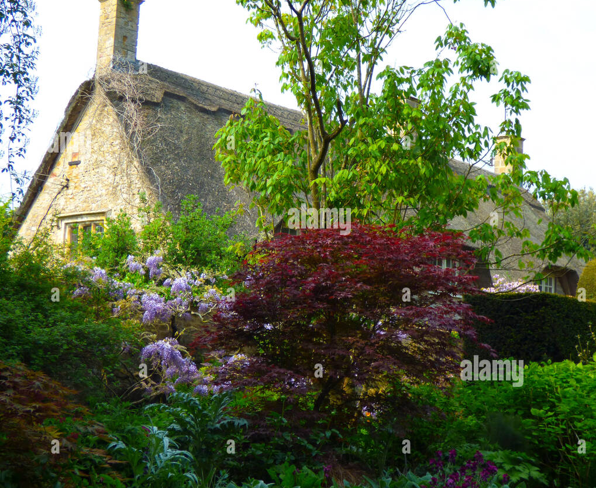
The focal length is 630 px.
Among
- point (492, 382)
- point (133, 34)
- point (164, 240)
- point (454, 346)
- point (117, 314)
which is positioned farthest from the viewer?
point (133, 34)

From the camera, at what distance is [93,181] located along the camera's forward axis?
14.5m

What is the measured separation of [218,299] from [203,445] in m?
4.19

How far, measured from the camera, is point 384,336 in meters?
5.69

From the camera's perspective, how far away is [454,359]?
5885mm

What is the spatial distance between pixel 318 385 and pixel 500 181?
15.4ft

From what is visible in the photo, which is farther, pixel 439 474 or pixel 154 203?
pixel 154 203

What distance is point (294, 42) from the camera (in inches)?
359

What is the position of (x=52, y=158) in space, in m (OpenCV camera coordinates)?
(-6.17, -2.16, 15.97)

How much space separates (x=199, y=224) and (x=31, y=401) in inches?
316

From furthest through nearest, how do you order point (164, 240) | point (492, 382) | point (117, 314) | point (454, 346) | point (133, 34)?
point (133, 34) > point (164, 240) > point (117, 314) > point (492, 382) > point (454, 346)

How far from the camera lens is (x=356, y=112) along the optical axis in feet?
28.8

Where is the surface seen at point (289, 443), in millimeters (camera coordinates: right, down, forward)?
(-70, 1739, 5435)

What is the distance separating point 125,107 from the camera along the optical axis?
46.8ft

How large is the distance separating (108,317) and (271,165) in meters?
2.98

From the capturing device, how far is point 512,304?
9.66 metres

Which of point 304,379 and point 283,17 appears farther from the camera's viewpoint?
point 283,17

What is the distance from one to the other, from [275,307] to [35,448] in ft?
8.22

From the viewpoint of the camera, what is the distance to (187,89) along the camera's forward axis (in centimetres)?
1596

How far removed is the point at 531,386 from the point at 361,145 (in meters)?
3.81

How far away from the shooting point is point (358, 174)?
888 cm

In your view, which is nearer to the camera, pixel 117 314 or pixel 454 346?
pixel 454 346

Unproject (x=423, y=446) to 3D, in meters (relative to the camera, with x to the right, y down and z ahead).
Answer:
(1.23, 1.99, 6.11)
